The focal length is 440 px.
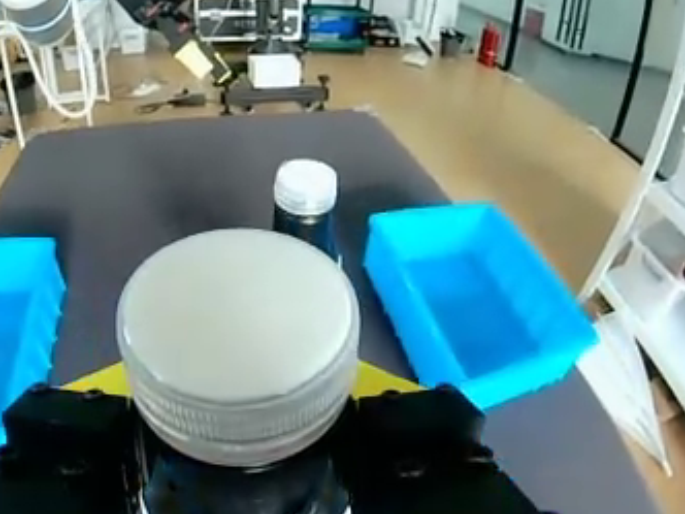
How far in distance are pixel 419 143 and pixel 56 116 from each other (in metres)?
2.328

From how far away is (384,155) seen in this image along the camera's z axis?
0.728 meters

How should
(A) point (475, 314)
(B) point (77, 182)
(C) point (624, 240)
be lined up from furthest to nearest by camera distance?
(C) point (624, 240) → (B) point (77, 182) → (A) point (475, 314)

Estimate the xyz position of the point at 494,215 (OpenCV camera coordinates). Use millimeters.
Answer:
(185, -45, 506)

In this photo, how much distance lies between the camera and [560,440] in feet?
1.171

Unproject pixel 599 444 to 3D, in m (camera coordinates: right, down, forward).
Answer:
(0.262, 0.191, 0.351)

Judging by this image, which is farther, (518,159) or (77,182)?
(518,159)

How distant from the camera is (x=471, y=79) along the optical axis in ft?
11.912

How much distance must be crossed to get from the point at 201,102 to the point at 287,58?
2.134 feet

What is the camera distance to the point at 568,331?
1.311 ft

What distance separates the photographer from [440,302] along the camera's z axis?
0.478 m

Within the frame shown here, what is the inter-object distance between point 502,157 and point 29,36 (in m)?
2.560

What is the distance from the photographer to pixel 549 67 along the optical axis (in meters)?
3.569

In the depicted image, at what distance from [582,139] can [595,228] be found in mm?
1287

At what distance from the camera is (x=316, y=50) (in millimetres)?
3745

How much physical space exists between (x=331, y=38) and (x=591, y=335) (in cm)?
405.8

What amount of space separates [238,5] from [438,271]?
3.461 metres

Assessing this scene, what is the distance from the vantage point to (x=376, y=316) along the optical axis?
459mm

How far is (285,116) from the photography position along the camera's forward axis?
0.800 metres

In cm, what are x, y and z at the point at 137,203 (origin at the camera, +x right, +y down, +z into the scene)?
(-27.5, -6.9, 54.0)

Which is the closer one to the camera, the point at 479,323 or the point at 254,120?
the point at 479,323

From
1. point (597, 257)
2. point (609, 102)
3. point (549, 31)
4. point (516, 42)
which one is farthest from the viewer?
point (516, 42)

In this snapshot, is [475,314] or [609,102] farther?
[609,102]
